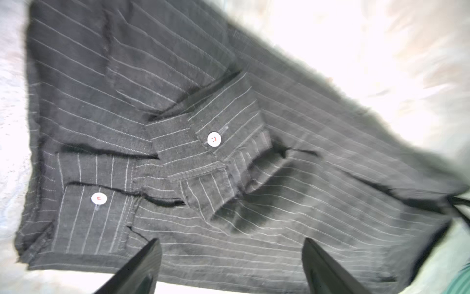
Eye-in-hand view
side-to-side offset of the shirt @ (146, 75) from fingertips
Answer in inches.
Maybe 2.8 inches left.

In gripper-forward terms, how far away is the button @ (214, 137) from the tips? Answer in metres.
Looks like 0.089 metres.

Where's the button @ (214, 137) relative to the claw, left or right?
I'm going with left.

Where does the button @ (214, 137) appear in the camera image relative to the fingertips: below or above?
The button @ (214, 137) appears above the fingertips in the camera image.

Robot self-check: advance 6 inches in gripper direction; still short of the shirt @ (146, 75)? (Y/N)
N

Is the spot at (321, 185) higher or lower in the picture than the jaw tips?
In the picture, the spot at (321, 185) appears higher than the jaw tips.

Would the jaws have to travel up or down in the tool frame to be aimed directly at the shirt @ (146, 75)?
Move the gripper up.

